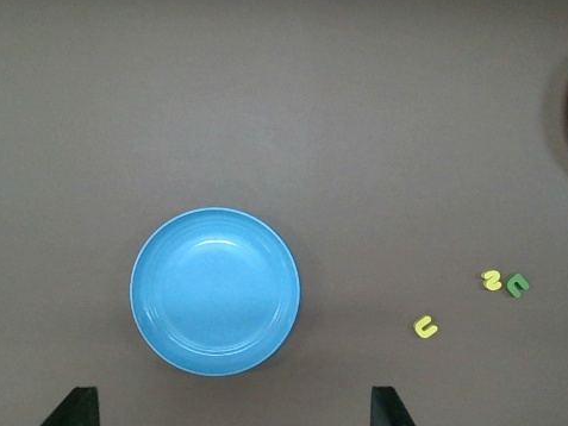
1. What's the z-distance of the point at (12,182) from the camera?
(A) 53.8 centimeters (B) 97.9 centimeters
A
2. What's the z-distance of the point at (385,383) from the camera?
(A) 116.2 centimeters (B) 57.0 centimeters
B
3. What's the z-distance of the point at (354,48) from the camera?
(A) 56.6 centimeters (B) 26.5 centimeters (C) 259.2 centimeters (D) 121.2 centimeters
A
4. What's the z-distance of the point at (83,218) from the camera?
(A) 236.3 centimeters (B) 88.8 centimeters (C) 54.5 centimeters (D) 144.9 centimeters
C
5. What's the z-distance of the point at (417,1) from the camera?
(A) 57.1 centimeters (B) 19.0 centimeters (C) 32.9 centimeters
A
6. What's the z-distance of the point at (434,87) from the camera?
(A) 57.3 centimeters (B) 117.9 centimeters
A
